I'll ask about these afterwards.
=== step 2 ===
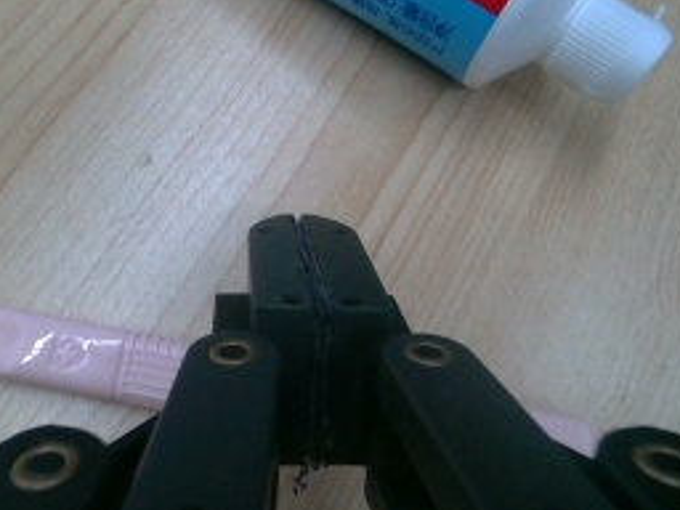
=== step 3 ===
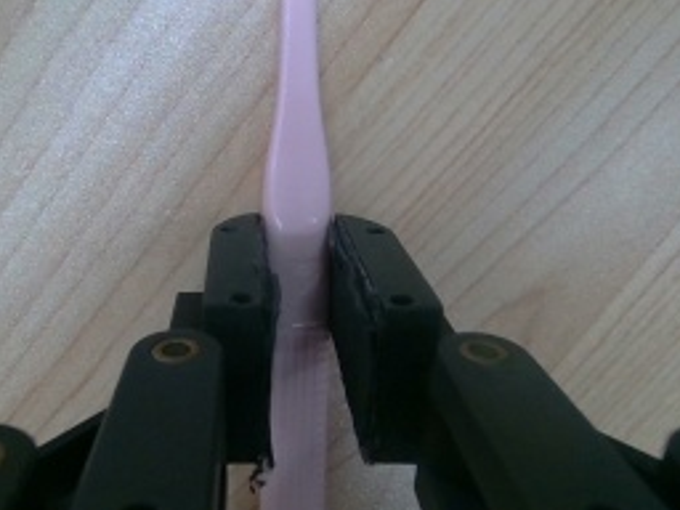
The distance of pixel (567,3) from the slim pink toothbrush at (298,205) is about seven centimetres.
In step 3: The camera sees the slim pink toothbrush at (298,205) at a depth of ten centimetres.
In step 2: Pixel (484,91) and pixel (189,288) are eight centimetres apart.
